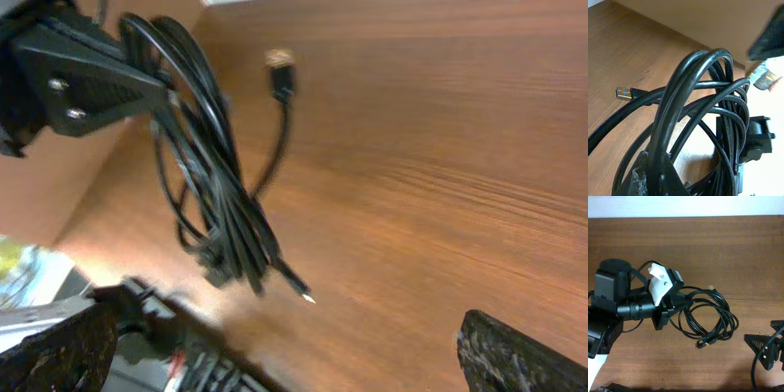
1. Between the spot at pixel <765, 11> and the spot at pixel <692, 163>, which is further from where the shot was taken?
the spot at pixel <765, 11>
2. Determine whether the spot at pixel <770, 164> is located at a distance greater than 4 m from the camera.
no
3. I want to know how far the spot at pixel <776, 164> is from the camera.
roughly 1.782 m
